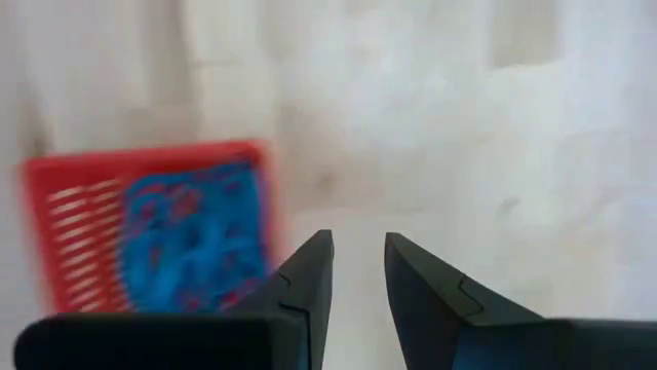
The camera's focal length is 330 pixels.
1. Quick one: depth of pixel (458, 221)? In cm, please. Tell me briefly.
In this image, the depth of pixel (458, 221) is roughly 22.8 cm.
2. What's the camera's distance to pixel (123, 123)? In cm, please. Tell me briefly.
Pixel (123, 123) sits 20.1 cm from the camera.
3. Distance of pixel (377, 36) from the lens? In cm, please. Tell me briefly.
Pixel (377, 36) has a depth from the camera of 20.4 cm.
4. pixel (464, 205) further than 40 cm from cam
No
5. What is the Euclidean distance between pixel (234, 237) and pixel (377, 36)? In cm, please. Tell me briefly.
The distance from pixel (234, 237) to pixel (377, 36) is 14.8 cm.
